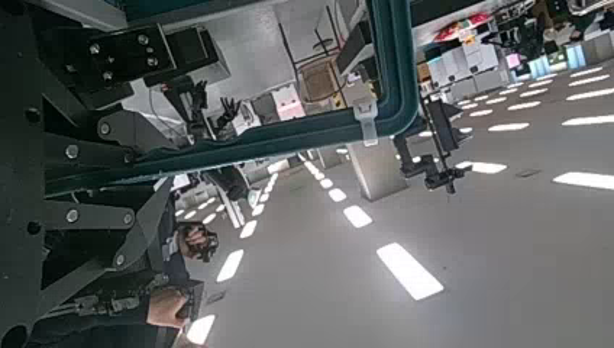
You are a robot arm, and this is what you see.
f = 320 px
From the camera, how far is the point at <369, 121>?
About 18.4 centimetres.
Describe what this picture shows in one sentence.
A tilted view from among black mechanical gripper parts shows a dark teal rim close to the camera, a person at the lower left, and a large room with rows of bright ceiling lights.
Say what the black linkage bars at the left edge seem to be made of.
Metal or hard plastic
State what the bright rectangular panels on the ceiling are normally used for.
Lighting the room
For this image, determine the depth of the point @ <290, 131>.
18.1 centimetres or so.
